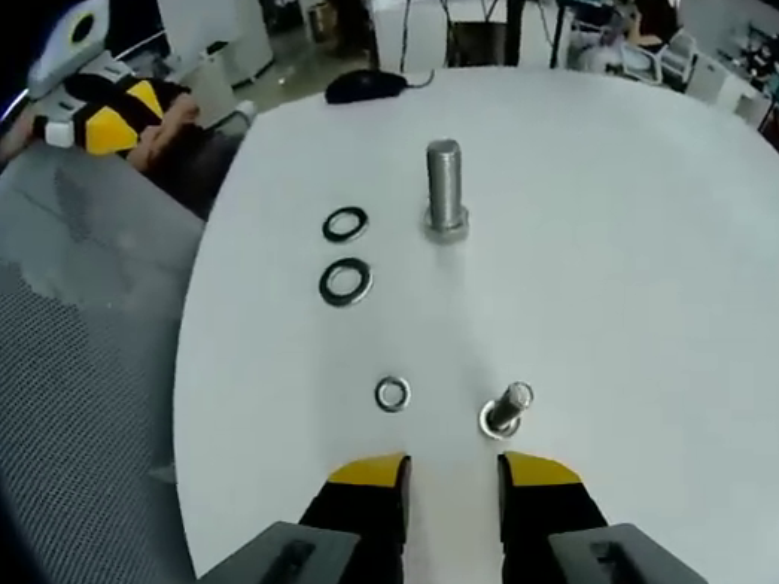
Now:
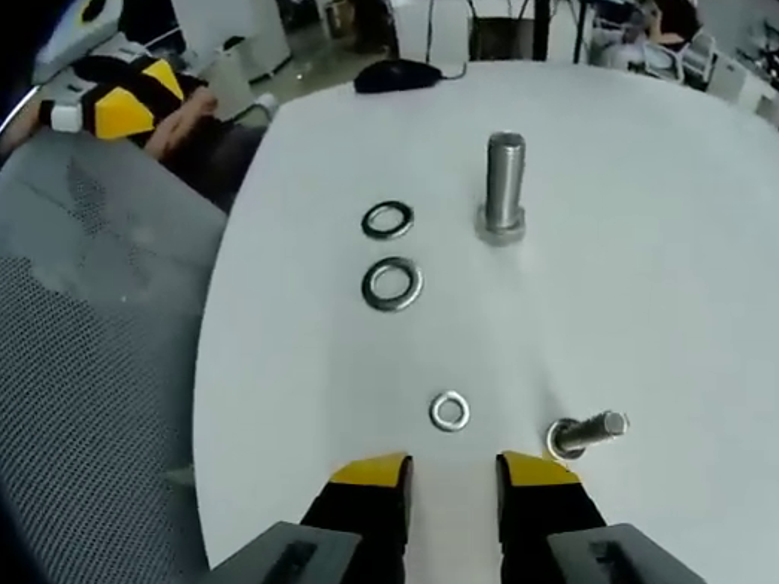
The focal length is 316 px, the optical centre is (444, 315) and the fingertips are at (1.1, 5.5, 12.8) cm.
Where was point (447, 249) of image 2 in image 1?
[397, 249]
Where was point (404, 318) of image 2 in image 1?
[355, 311]
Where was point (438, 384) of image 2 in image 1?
[384, 369]
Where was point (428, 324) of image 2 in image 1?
[376, 316]
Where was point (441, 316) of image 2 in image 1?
[389, 310]
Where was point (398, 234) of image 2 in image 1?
[354, 237]
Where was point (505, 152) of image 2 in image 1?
[442, 158]
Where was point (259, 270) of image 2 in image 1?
[232, 273]
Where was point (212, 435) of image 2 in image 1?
[190, 431]
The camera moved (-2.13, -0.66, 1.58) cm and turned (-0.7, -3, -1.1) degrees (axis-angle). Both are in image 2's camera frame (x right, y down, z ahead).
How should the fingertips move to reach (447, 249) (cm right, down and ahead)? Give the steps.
Match in image 1: (397, 249)
Lens distortion: small
Corrected for the turn = (397, 249) rotated by (0.7, 3, 1.1) degrees = (415, 245)
Parallax in x = 415 − 447 = -32 px
Pixels from centre = 415 − 444 = -29 px
Depth = (focal length × move right − pixels from centre × move ahead) / parallax = (316 × (-2.13) − (-29) × 1.58) / (-32) = (-673.08 − (-45.82)) / (-32) = -627.26 / (-32) = 19.6 cm
Right of the camera = (x − centre x) × depth / focal length = (447 − 444) × 19.6 / 316 = 0.2 cm
Down from the camera = (y − centre y) × depth / focal length = (249 − 315) × 19.6 / 316 = -4.1 cm
Offset = (right, down, depth) − fingertips = (0.2, -4.1, 19.6) − (1.1, 5.5, 12.8) = (-0.9, -9.6, 6.8) cm
Would closing now pinch that exact spot? no
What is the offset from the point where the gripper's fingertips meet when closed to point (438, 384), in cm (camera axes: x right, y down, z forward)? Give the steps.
Match in image 1: (384, 369)
Lens distortion: small
Corrected for the turn = (384, 369) rotated by (0.7, 3, 1.1) degrees = (400, 364)
Parallax in x = 400 − 438 = -38 px
Pixels from centre = 400 − 444 = -44 px
Depth = (focal length × move right − pixels from centre × move ahead) / parallax = (316 × (-2.13) − (-44) × 1.58) / (-38) = (-673.08 − (-69.52)) / (-38) = -603.56 / (-38) = 15.9 cm
Right of the camera = (x − centre x) × depth / focal length = (438 − 444) × 15.9 / 316 = -0.3 cm
Down from the camera = (y − centre y) × depth / focal length = (384 − 315) × 15.9 / 316 = 3.5 cm
Offset = (right, down, depth) − fingertips = (-0.3, 3.5, 15.9) − (1.1, 5.5, 12.8) = (-1.4, -2.0, 3.1) cm
Would closing now pinch that exact spot? no
